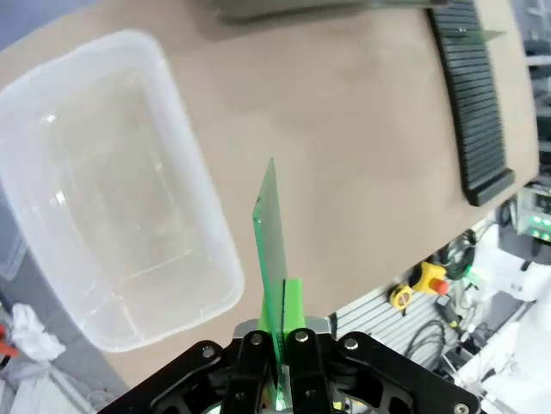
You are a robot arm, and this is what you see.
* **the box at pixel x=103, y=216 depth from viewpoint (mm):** 376
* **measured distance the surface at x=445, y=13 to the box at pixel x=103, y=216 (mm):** 707
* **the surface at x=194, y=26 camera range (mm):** 360
